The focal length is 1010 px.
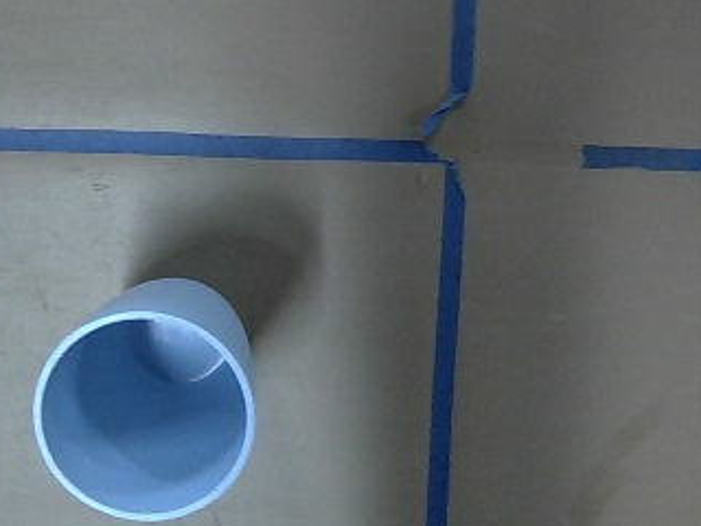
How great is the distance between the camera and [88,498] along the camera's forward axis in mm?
367

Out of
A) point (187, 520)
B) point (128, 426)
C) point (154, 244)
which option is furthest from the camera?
point (187, 520)

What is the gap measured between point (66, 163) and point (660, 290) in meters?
0.272

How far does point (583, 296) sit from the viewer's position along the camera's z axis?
1.520ft

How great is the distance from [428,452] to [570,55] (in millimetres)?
192

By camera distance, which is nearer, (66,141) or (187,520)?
(66,141)

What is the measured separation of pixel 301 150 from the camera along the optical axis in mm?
443

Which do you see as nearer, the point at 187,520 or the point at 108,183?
the point at 108,183

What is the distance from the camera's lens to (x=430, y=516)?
1.594ft

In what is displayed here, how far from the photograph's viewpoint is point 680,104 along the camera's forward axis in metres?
0.444

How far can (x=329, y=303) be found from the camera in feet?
1.509

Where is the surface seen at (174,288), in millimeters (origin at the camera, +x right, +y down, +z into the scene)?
(-73, 10, 417)

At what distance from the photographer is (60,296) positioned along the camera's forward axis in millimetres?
455

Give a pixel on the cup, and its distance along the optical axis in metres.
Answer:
(147,413), 0.438 metres

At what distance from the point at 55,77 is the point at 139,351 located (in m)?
0.127

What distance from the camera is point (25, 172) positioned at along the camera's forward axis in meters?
0.440

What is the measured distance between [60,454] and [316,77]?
188 millimetres

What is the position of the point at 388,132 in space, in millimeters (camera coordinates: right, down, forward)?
(17, -57, 442)
